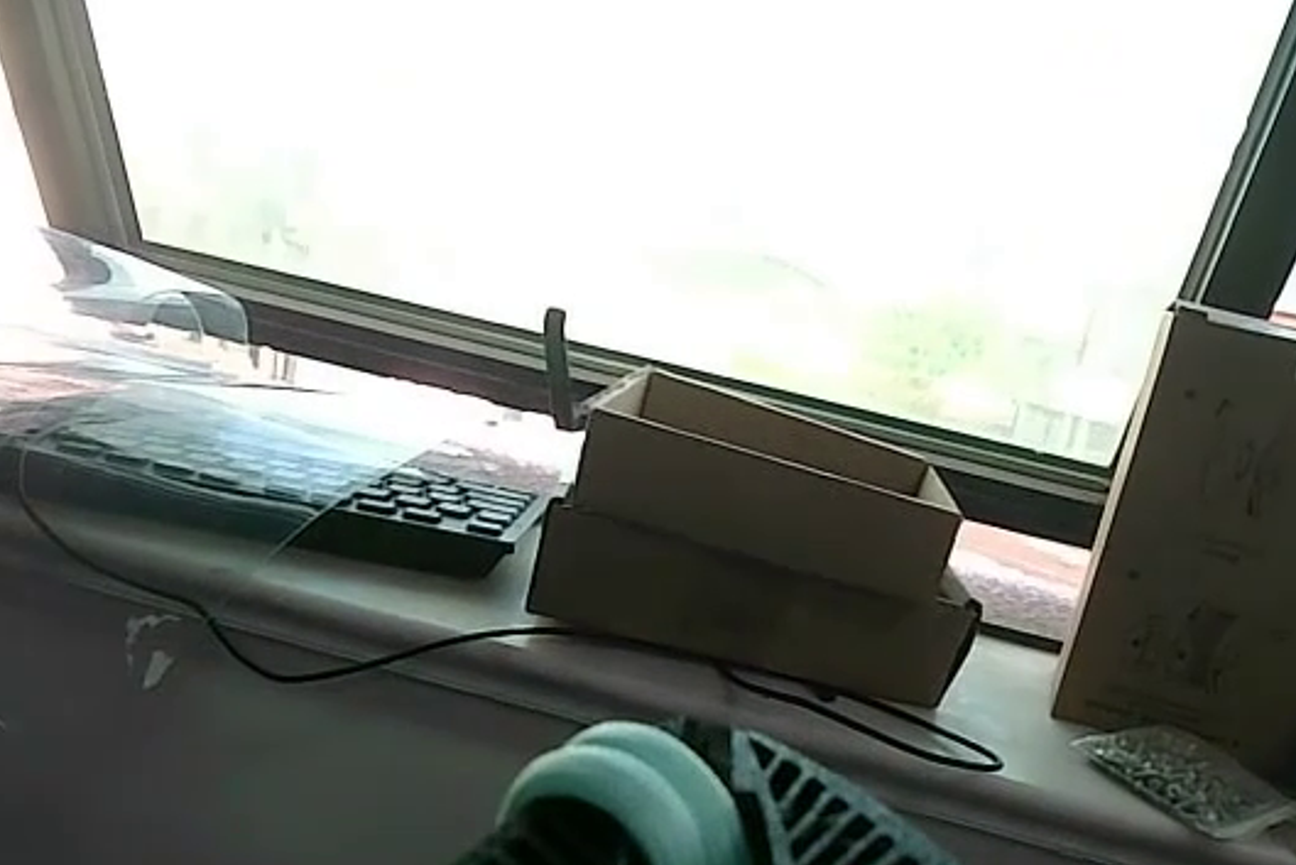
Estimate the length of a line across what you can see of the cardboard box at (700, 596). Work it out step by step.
Real size: about 19.5 cm
Opposite edges: (536, 566), (970, 646)
Size in the image = sqrt((970 - 536)^2 + (646 - 566)^2) = 441 px
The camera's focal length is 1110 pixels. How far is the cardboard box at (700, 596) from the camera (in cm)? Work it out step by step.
Distance from the camera = focal length * real size / size in the image = 1110 * 19.5 / 441 = 49.1 cm
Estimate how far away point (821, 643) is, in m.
0.497
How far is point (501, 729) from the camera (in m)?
0.496
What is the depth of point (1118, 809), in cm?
46.7
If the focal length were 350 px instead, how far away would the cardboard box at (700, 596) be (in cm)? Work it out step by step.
Distance from the camera = focal length * real size / size in the image = 350 * 19.5 / 441 = 15.5 cm
